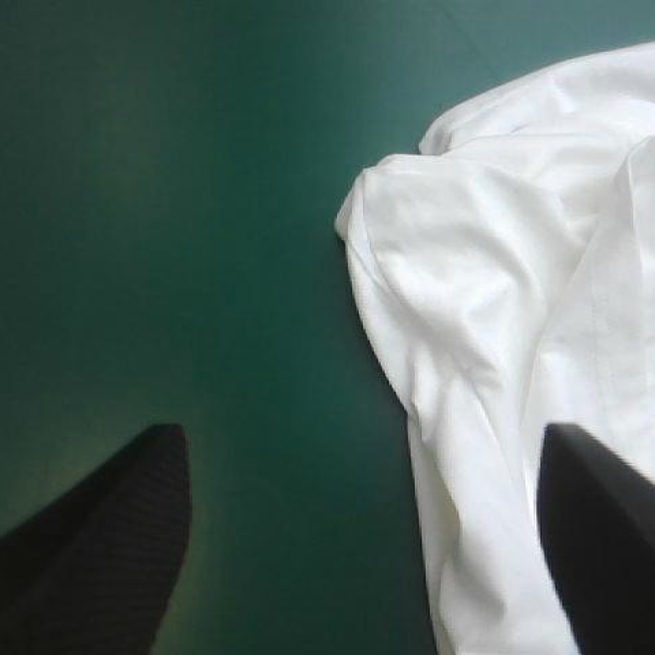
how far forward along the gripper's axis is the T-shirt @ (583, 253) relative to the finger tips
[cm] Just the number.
22.1
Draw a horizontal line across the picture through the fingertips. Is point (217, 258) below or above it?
above
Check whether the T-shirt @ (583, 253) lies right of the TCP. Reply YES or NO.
YES
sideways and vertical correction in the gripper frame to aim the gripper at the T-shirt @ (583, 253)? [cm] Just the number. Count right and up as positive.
(11.1, -2.9)
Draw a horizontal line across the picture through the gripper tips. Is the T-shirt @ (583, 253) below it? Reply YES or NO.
NO
